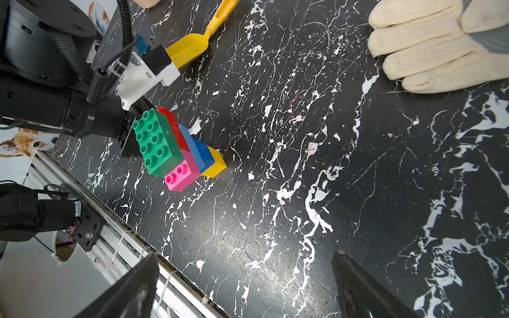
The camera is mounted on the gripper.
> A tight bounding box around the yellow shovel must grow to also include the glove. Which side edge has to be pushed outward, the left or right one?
right
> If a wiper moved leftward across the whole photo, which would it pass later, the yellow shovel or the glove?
the yellow shovel
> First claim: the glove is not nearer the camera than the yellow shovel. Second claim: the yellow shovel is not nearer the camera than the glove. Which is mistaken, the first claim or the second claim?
the first claim
